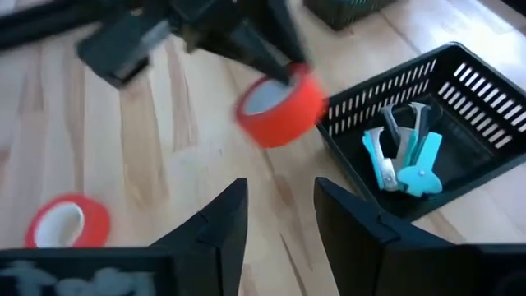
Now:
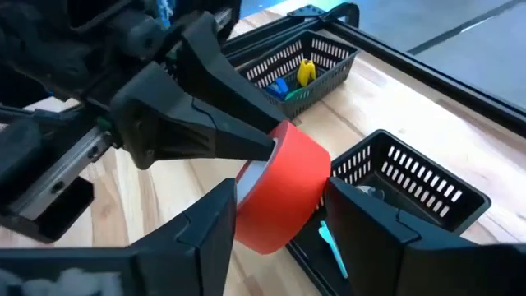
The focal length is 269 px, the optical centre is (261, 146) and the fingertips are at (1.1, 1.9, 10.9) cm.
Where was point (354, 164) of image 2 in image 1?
[407, 81]
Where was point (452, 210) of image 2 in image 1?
[512, 142]
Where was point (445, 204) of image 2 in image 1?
[508, 134]
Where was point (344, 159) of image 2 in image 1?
[398, 72]
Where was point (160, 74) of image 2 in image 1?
out of view
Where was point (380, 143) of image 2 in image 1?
[448, 58]
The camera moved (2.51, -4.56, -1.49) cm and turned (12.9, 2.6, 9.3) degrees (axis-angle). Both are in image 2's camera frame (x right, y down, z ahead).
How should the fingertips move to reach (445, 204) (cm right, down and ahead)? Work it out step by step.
In image 1: (508, 134)
Lens distortion: small
Corrected for the turn = (508, 134) rotated by (-12.9, -2.6, -9.3) degrees = (486, 156)
Parallax in y = 156 − 204 = -48 px
Pixels from centre = 156 − 146 = 10 px
Depth = (focal length × move down − pixels from centre × move ahead) / parallax = (269 × (-4.56) − 10 × (-1.49)) / (-48) = (-1226.64 − (-14.9)) / (-48) = -1211.74 / (-48) = 25.2 cm
Right of the camera ≈ 17.5 cm
Down from the camera ≈ 5.5 cm
From the fingertips = (right, down, depth) − fingertips = (17.5, 5.5, 25.2) − (1.1, 1.9, 10.9) = (16.4, 3.6, 14.3) cm
Between the fingers? no
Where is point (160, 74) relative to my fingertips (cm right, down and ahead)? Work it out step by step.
In image 1: out of view, so can't triangulate
Depth ≈ 12.2 cm
Right of the camera = (x − centre x) × depth / focal length = (160 − 261) × 12.2 / 269 = -4.6 cm
Down from the camera = (y − centre y) × depth / focal length = (74 − 146) × 12.2 / 269 = -3.3 cm
From the fingertips = (right, down, depth) − fingertips = (-4.6, -3.3, 12.2) − (1.1, 1.9, 10.9) = (-5.7, -5.2, 1.3) cm
Between the fingers? no
